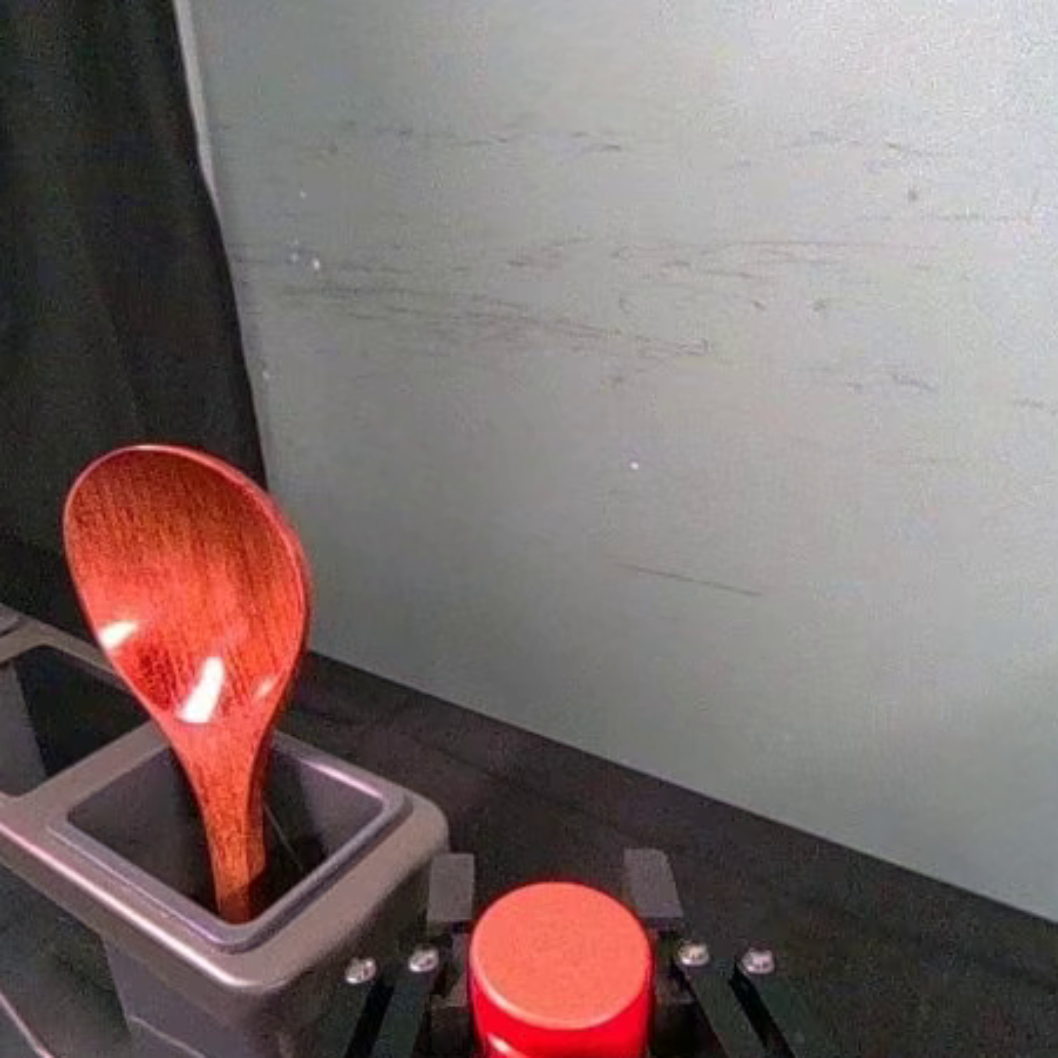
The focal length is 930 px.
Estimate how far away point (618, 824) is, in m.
0.425
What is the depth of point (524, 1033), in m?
0.124
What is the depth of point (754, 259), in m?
0.628
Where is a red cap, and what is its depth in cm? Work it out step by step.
Position in the image: (559, 955)
Edge pixels: (470, 979), (650, 979)
Size in the image = 650 − 470 = 180 px
Actual size ≈ 2.5 cm
Distance = focal length × actual size / size in the image = 930 × 2.5 / 180 = 12.9 cm
